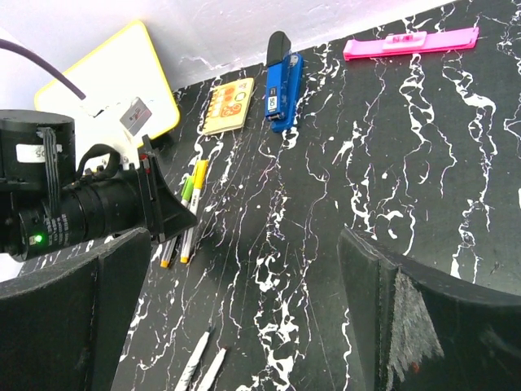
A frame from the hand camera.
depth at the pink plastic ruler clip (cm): 39.3
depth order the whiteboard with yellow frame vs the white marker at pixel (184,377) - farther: whiteboard with yellow frame
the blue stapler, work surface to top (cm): 5.7
